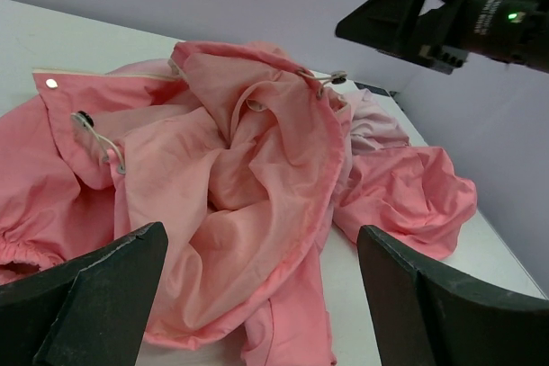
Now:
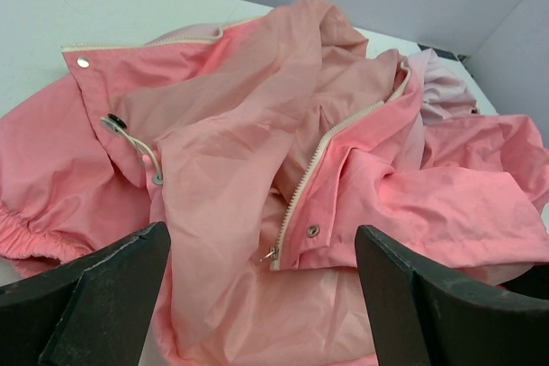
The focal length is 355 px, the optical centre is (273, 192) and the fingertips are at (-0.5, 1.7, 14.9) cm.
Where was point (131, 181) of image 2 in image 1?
[94, 187]
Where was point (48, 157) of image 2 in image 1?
[22, 173]
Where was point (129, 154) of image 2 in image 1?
[90, 166]
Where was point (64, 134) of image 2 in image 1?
[33, 152]
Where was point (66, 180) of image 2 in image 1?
[39, 194]
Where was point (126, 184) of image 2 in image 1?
[90, 201]
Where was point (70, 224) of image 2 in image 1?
[45, 234]
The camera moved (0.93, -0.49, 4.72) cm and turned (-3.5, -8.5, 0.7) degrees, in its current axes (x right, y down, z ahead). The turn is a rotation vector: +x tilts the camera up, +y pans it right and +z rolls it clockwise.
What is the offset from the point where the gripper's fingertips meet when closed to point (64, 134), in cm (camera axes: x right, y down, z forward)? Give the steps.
Same point in image 1: (33, 152)
Lens distortion: small
Corrected for the turn = (33, 152) rotated by (3.5, 8.5, -0.7) degrees = (101, 136)
Parallax in x = 101 − 64 = 37 px
Pixels from centre = 101 − 273 = -172 px
Depth = (focal length × move right − pixels from centre × move ahead) / parallax = (355 × 0.93 − (-172) × 4.72) / 37 = (330.15 − (-811.84)) / 37 = 1141.99 / 37 = 30.9 cm
Right of the camera ≈ -18.4 cm
Down from the camera ≈ -5.1 cm
From the fingertips = (right, down, depth) − fingertips = (-18.4, -5.1, 30.9) − (-0.5, 1.7, 14.9) = (-17.9, -6.8, 16.0) cm
Between the fingers? no
